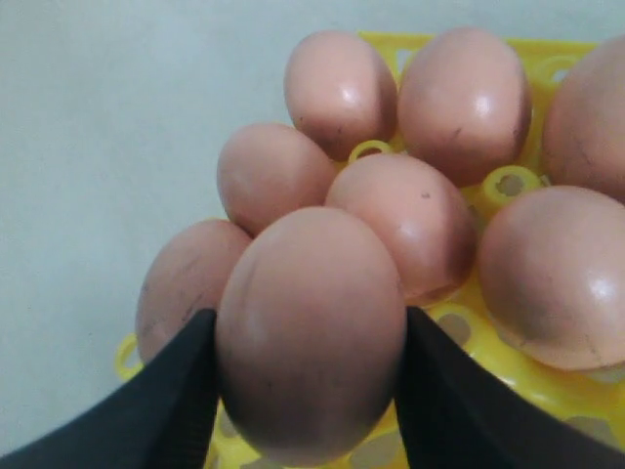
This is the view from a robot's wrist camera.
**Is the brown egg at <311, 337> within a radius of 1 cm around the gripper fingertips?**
No.

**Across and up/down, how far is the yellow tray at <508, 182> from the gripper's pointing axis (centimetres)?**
Right 6.1 cm; up 3.0 cm.

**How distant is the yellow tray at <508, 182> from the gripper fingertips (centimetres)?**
7.8 cm.

